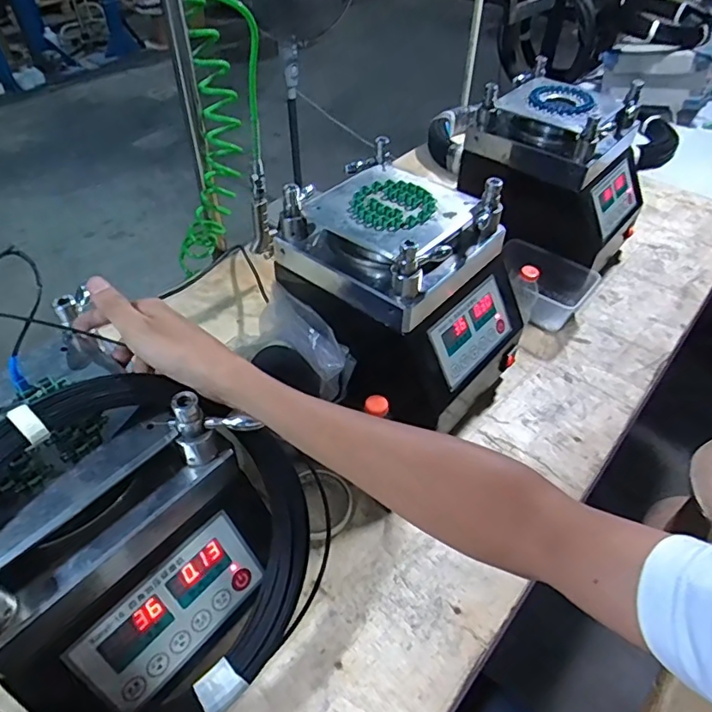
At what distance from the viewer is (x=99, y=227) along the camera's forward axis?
251.6 cm

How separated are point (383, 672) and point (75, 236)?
250.7 centimetres

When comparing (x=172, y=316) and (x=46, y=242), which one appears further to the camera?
(x=46, y=242)

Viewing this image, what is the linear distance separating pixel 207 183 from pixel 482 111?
47.6 cm

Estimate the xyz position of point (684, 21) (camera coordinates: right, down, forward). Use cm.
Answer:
(87.1, -88.7, 138.9)

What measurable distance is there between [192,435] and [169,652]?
0.600 ft

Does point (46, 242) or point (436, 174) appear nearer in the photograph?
point (436, 174)

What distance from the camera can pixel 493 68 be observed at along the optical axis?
5.861ft

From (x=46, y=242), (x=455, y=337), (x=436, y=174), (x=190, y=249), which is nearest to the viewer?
(x=455, y=337)

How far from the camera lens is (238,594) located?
1.540ft

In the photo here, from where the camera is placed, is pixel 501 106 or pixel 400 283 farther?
pixel 501 106

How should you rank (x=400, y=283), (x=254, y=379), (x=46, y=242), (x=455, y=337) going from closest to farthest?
1. (x=254, y=379)
2. (x=400, y=283)
3. (x=455, y=337)
4. (x=46, y=242)

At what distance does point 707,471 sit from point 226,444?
3.995ft

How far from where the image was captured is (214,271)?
3.243 feet

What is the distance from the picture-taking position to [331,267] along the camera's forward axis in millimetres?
631

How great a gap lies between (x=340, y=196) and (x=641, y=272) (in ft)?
2.171

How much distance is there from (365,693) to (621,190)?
867 mm

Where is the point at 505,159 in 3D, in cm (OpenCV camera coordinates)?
(25.9, -34.1, 90.5)

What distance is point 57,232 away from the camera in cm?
246.9

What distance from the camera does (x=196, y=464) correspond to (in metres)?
0.429

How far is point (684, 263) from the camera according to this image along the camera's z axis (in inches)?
39.57

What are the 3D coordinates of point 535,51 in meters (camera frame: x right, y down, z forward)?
(0.596, -1.011, 1.735)

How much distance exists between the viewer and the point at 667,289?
0.967m
